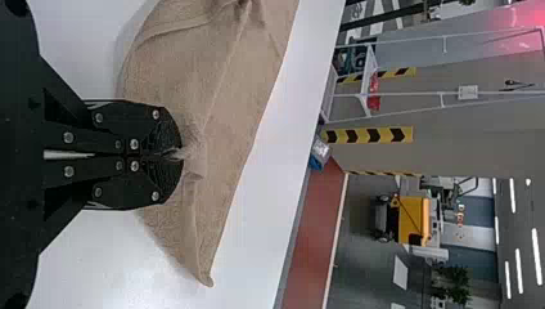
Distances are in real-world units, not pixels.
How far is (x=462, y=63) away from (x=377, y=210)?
9.780ft

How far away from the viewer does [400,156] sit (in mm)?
2506

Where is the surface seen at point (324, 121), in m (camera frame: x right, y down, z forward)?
(0.444, -0.293, 2.596)

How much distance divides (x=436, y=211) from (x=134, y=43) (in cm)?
1009.4

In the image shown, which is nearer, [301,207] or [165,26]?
[165,26]

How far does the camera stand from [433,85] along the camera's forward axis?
2273 mm

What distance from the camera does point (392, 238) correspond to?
4504 mm

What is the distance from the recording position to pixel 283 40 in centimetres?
52.2

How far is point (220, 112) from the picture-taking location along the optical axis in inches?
15.80

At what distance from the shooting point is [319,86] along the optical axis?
69.1 cm

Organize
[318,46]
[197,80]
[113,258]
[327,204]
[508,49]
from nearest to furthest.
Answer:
[113,258] < [197,80] < [318,46] < [508,49] < [327,204]

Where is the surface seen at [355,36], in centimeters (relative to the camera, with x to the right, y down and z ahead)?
(94.4, -139.8, 333.4)

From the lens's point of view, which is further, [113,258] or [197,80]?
[197,80]

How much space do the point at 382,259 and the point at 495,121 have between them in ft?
12.43

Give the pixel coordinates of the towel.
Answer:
[225,97]

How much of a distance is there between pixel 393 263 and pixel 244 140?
639.0 cm

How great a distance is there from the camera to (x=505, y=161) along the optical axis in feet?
7.08

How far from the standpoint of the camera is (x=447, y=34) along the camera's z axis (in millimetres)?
2396
